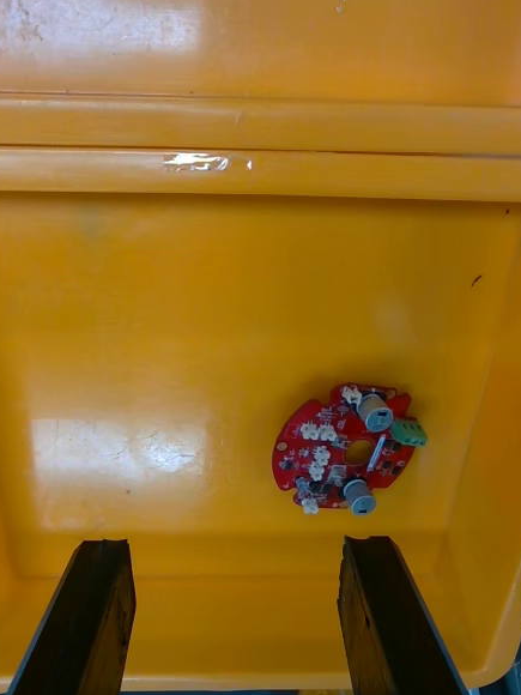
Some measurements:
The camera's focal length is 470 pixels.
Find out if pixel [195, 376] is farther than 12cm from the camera Yep.
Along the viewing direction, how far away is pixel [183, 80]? ~20.8cm.
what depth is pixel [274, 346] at ~26.6cm.
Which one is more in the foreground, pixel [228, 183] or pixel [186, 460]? Pixel [228, 183].
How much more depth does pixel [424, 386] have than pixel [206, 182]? ~11.4cm.
